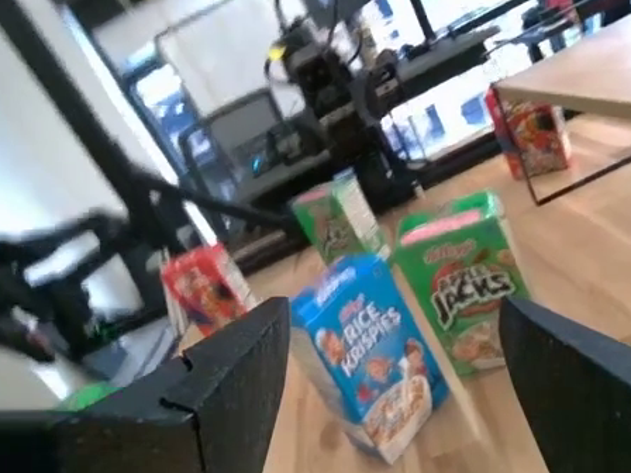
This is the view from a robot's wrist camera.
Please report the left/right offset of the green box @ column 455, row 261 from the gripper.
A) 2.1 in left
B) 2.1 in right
B)
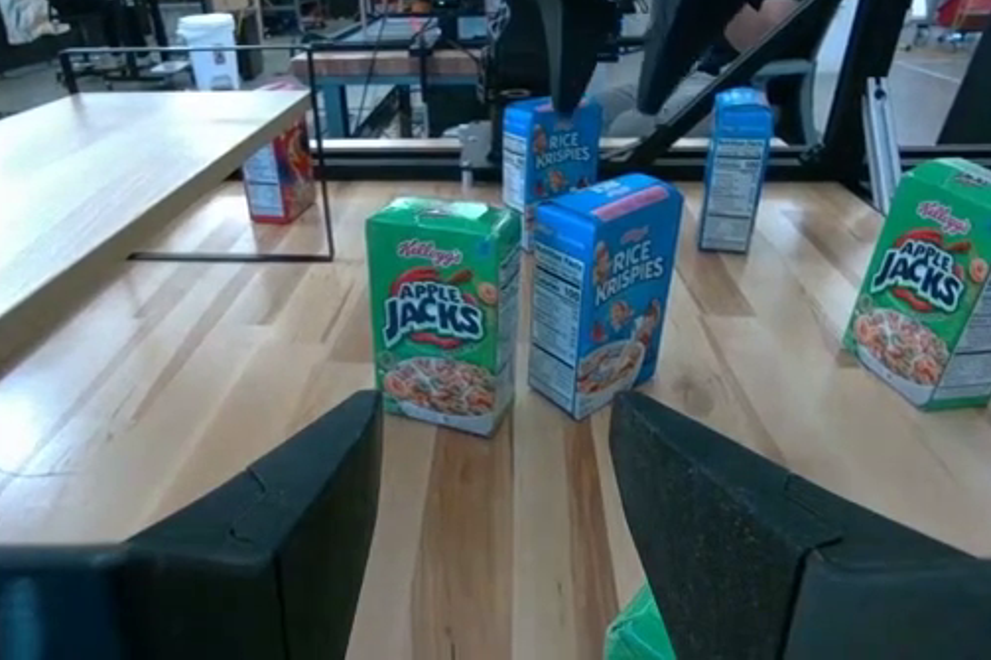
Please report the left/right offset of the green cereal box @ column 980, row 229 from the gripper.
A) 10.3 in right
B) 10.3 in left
A)
